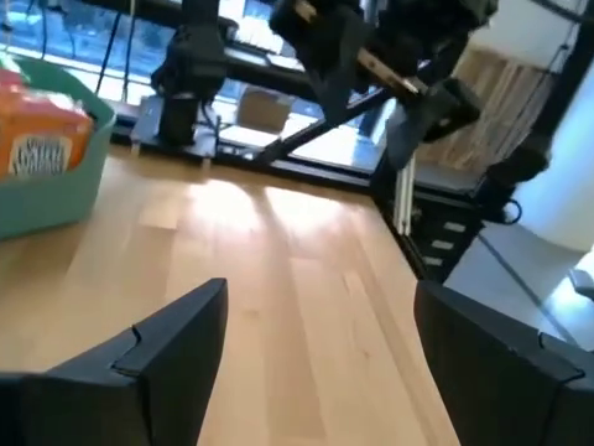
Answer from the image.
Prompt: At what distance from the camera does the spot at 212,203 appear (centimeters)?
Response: About 55.1 cm.

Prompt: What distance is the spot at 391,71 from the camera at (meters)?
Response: The spot at 391,71 sits about 0.329 m away.

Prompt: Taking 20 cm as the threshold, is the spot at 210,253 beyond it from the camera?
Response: Yes

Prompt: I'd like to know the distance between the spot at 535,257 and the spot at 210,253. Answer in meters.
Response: Looks like 3.203 m.

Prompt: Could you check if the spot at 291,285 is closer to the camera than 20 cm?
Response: No

